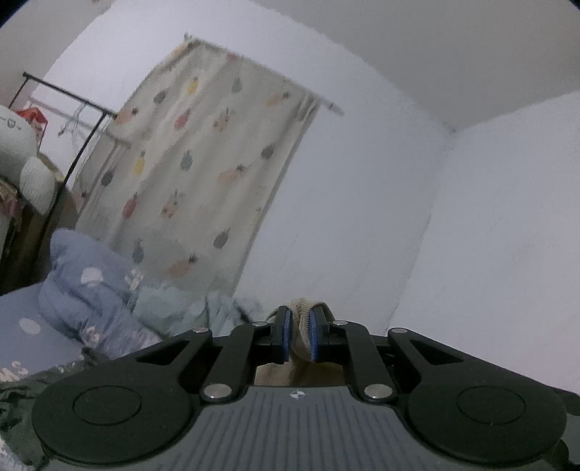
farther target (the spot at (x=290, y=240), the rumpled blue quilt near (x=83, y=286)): spot at (x=290, y=240)
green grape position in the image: Green grape not visible
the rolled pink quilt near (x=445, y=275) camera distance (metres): Not found
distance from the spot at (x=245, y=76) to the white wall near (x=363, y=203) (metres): 1.06
